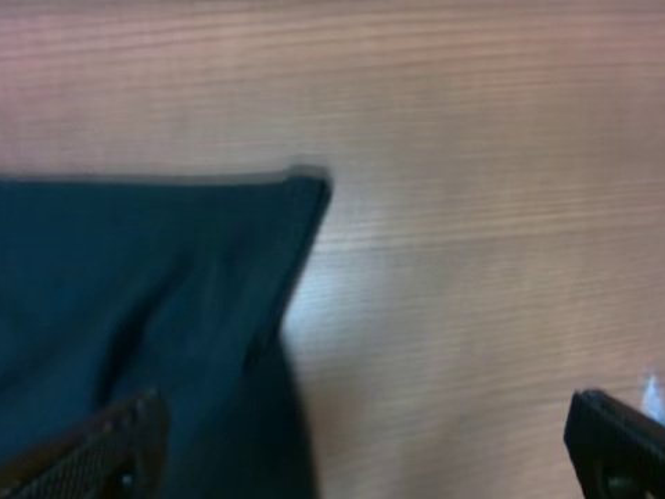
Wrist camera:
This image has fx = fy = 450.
Query: Estimate how much forward motion is left before the fingertips draw even with the dark cloth at (111, 284). Answer in millimeters.
Result: 127 mm.
Query: What lateral offset separates the dark cloth at (111, 284) from the gripper's fingertips? Answer in millimeters.
Result: Left: 131 mm.
